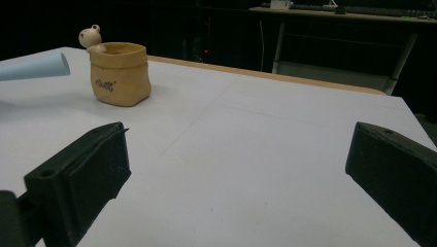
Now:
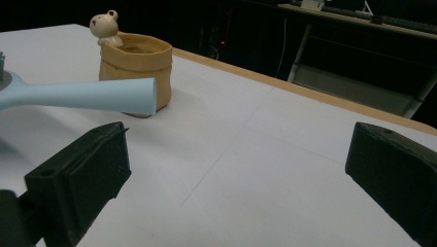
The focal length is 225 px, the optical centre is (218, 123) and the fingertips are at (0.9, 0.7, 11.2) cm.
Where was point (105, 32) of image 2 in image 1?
[91, 42]
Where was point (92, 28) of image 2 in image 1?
[81, 40]
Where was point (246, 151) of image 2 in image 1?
[213, 120]
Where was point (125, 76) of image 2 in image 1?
[110, 73]
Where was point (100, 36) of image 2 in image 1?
[88, 45]
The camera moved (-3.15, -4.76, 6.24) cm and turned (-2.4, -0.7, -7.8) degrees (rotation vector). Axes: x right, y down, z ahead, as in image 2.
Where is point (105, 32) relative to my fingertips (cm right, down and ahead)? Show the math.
In image 1: (91, 42)
Lens distortion: small
Without the rotation = (91, 42) rotated by (2.4, 0.7, 7.8) degrees = (105, 15)
Shift in y = 15 − 32 = -17 px
Pixels from centre = 15 − 123 = -108 px
Depth = (focal length × move down − pixels from centre × move ahead) / shift = (225 × (-4.76) − (-108) × 6.24) / (-17) = (-1071 − (-673.92)) / (-17) = -397.08 / (-17) = 23.4 cm
Right of the camera = (x − centre x) × depth / focal length = (105 − 218) × 23.4 / 225 = -11.8 cm
Down from the camera = (y − centre y) × depth / focal length = (32 − 123) × 23.4 / 225 = -9.5 cm
From the fingertips = (right, down, depth) − fingertips = (-11.8, -9.5, 23.4) − (0.9, 0.7, 11.2) = (-12.7, -10.2, 12.2) cm
Between the fingers? no
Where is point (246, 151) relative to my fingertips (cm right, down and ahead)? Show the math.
In image 1: (213, 120)
Lens distortion: small
Without the rotation = (213, 120) rotated by (2.4, 0.7, 7.8) degrees = (217, 110)
Shift in y = 110 − 151 = -41 px
Pixels from centre = 110 − 123 = -13 px
Depth = (focal length × move down − pixels from centre × move ahead) / shift = (225 × (-4.76) − (-13) × 6.24) / (-41) = (-1071 − (-81.12)) / (-41) = -989.88 / (-41) = 24.1 cm
Right of the camera = (x − centre x) × depth / focal length = (246 − 218) × 24.1 / 225 = 3.0 cm
Down from the camera = (y − centre y) × depth / focal length = (151 − 123) × 24.1 / 225 = 3.0 cm
From the fingertips = (right, down, depth) − fingertips = (3.0, 3.0, 24.1) − (0.9, 0.7, 11.2) = (2.1, 2.3, 12.9) cm
Between the fingers? no
